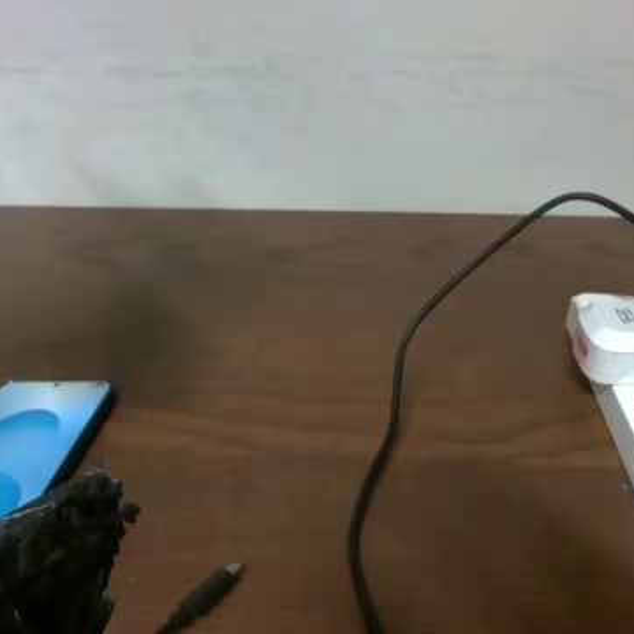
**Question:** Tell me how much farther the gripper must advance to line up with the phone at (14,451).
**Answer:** 17.9 cm

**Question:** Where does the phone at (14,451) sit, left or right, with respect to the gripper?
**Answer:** left

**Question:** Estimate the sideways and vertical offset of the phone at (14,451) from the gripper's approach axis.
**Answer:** left: 20.6 cm, down: 12.7 cm

